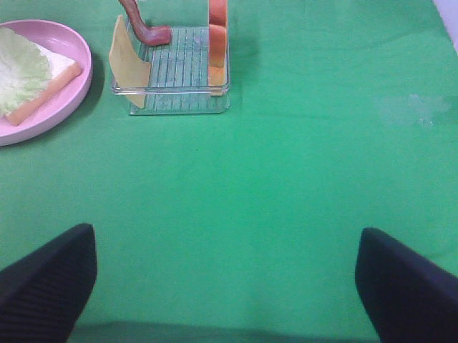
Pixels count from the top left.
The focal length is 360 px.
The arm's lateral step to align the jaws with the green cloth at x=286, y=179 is 7 centimetres right.
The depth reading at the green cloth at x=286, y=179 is 37 centimetres.
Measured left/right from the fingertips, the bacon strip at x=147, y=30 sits 10 centimetres left.
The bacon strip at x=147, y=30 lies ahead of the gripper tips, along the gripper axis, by 42 centimetres.
